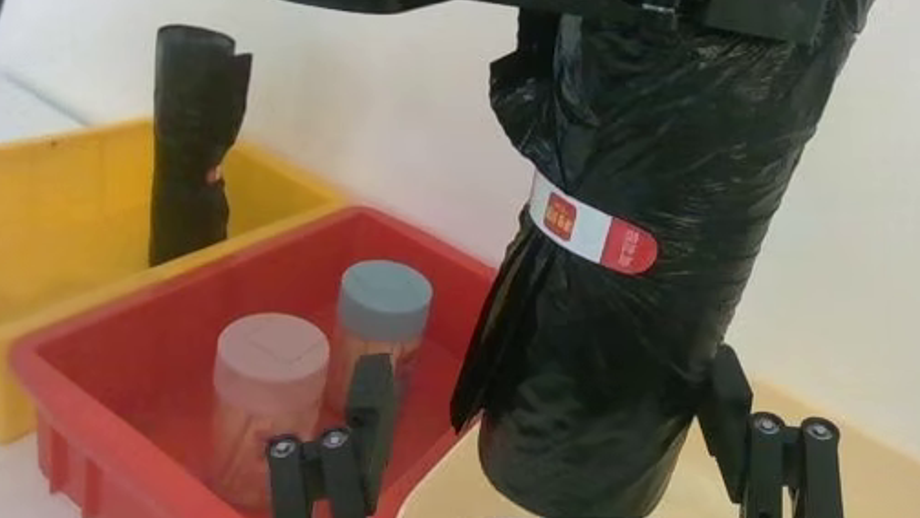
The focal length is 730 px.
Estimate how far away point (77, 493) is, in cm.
31.9
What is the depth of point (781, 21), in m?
0.11
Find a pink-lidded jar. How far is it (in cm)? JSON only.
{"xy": [273, 354], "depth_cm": 32.4}
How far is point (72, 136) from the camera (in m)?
0.48
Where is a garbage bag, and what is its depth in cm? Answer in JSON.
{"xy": [203, 79], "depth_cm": 42.3}
